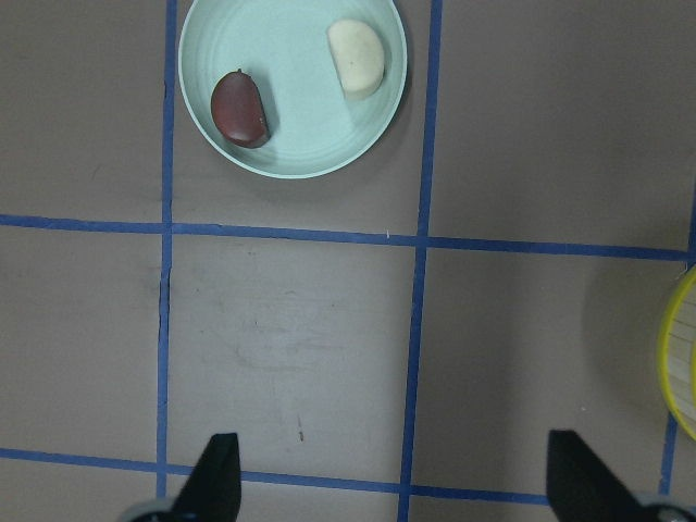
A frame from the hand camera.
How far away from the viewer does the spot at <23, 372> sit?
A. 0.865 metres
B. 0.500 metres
B
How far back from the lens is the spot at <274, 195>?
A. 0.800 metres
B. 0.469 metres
B
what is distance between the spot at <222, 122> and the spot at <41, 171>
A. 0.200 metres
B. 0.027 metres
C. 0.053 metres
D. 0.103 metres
A
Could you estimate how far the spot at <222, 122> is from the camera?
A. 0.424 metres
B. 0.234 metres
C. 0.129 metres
A
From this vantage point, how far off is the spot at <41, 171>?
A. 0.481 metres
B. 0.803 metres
A
